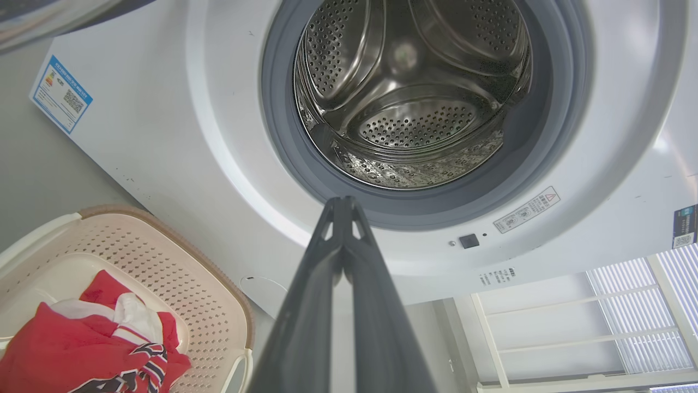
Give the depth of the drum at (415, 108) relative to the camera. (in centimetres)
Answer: ~67.7 centimetres
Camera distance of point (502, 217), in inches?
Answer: ~13.8 inches
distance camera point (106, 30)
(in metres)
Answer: ~0.289 metres
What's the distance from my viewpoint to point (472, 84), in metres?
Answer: ~0.614 metres
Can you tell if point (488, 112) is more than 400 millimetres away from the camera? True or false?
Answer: true
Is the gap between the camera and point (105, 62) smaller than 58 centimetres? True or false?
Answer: true
